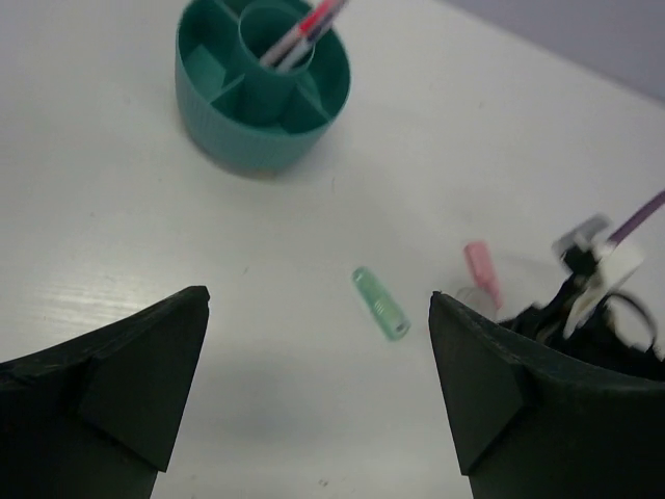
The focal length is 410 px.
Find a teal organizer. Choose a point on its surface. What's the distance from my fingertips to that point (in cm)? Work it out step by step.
Where the fingertips would meet: pixel (315, 298), depth: about 14.9 cm
Teal organizer: pixel (255, 116), depth: about 37.6 cm
Ahead = object depth - fingertip depth = 37.6 - 14.9 = 22.7 cm
Right of the fingertips: about -6.5 cm
Down from the fingertips: about -14.2 cm
Total distance = sqrt(ahead^2 + right^2 + down^2) = sqrt(22.7^2 + (-6.5)^2 + (-14.2)^2) = 27.6 cm
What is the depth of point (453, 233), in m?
0.49
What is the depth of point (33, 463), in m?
0.07
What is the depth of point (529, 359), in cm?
8.3
